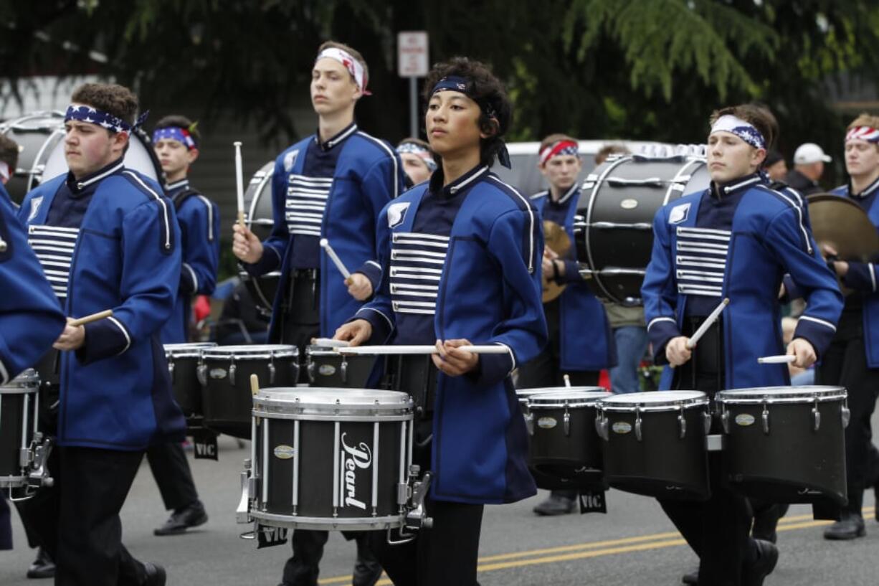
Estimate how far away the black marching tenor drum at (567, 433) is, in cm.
1326.1
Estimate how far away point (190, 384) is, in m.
15.523
